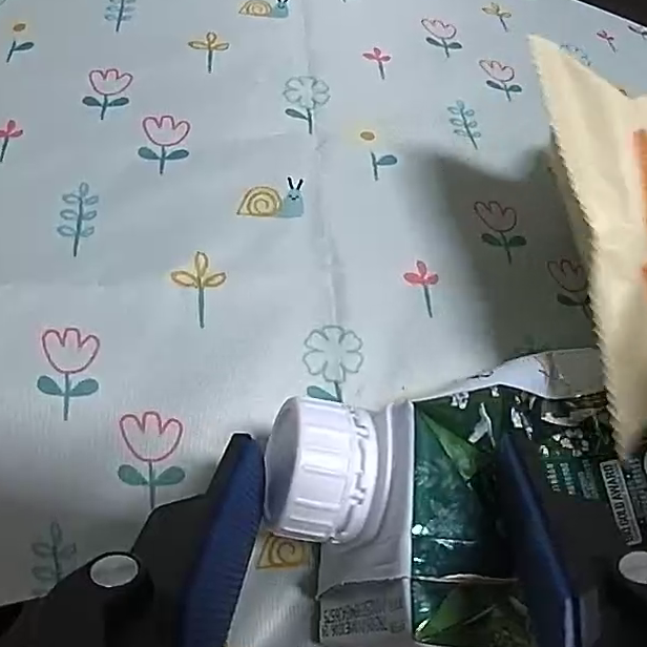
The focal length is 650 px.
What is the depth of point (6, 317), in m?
0.15
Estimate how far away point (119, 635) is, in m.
0.07
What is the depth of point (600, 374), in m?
0.15
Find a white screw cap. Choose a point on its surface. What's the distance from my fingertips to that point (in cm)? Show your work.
Where the fingertips would meet: pixel (374, 445), depth: about 13.1 cm
White screw cap: pixel (322, 446), depth: about 11.2 cm
Forward = object depth - fingertip depth = 11.2 - 13.1 = -1.9 cm
Right of the fingertips: about -0.9 cm
Down from the fingertips: about -0.5 cm
Total distance = sqrt(forward^2 + right^2 + down^2) = sqrt((-1.9)^2 + (-0.9)^2 + (-0.5)^2) = 2.2 cm
